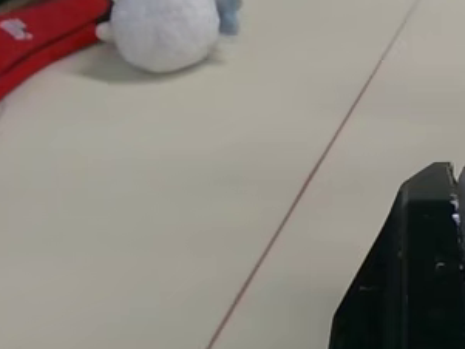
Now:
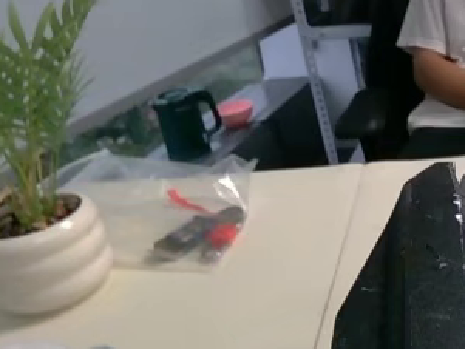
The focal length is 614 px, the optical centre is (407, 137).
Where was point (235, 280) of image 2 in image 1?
out of view
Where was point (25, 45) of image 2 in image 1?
out of view
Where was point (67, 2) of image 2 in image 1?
out of view
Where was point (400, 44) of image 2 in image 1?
out of view
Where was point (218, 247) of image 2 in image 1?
out of view
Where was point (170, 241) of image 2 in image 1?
out of view
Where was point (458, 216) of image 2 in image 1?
on the gripper
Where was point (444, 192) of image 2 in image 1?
on the gripper
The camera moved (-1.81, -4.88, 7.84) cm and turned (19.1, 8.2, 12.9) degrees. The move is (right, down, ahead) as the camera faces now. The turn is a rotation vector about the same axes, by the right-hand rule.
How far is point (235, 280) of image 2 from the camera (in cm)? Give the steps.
Same point in image 1: out of view, so can't triangulate
Depth by eye ≈ 53.1 cm
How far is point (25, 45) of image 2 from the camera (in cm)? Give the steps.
Same point in image 1: out of view, so can't triangulate
Depth by eye ≈ 48.8 cm
